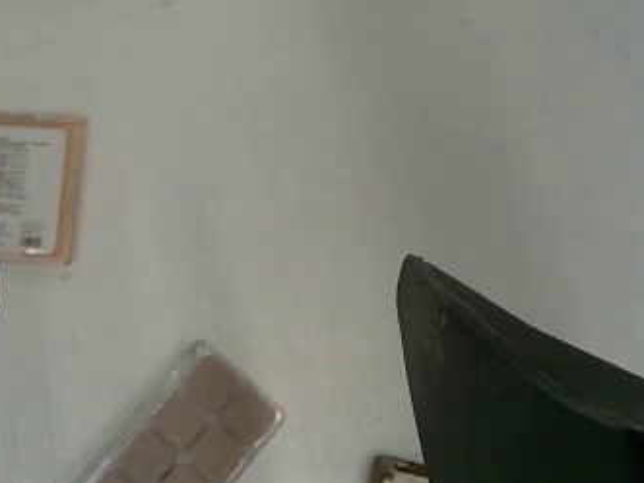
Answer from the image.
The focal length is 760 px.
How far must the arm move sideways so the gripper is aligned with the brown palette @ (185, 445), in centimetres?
left: 1.2 cm
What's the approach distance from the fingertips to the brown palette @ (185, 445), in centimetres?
about 3.8 cm
